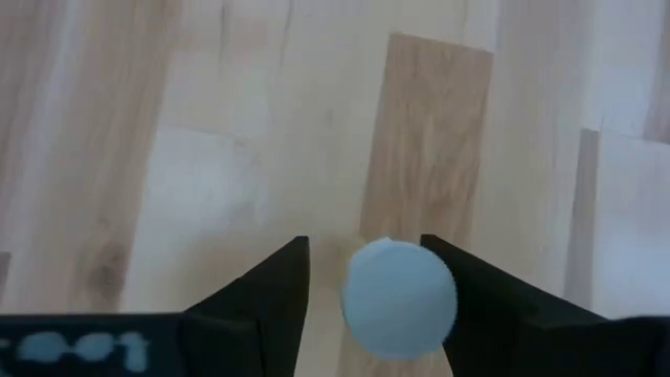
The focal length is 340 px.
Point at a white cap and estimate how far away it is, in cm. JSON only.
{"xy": [399, 300], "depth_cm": 7.6}
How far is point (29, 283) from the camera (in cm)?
12.9
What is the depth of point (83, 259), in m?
0.131
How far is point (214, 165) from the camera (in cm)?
13.6
